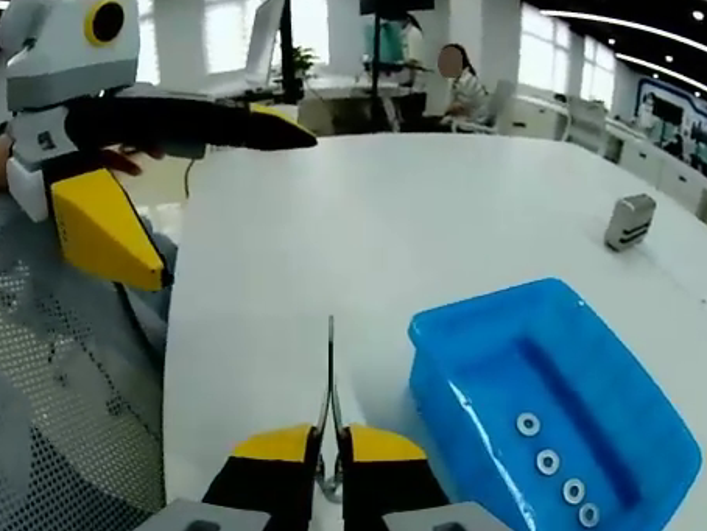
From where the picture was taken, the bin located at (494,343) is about 19.9 centimeters away.
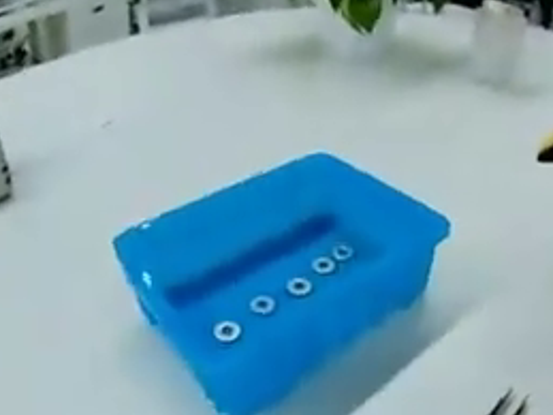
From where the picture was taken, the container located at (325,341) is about 22.1 centimeters away.
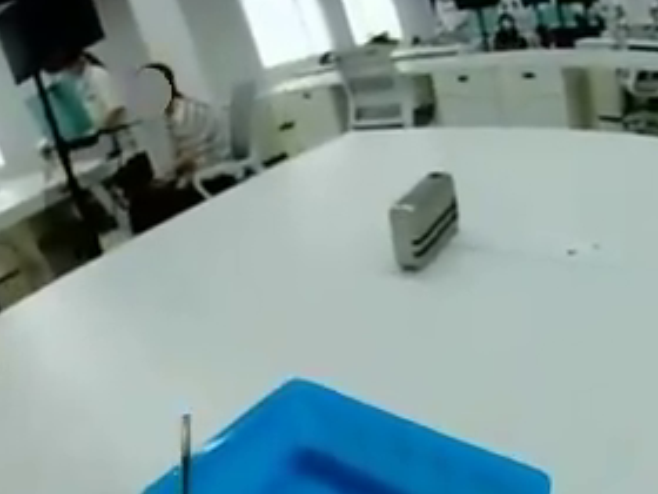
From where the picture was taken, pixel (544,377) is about 32.4 centimeters away.
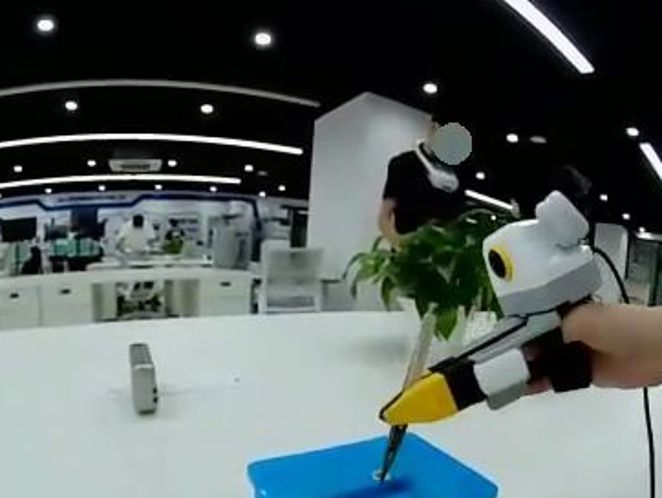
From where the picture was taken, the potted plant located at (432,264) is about 74.2 centimeters away.
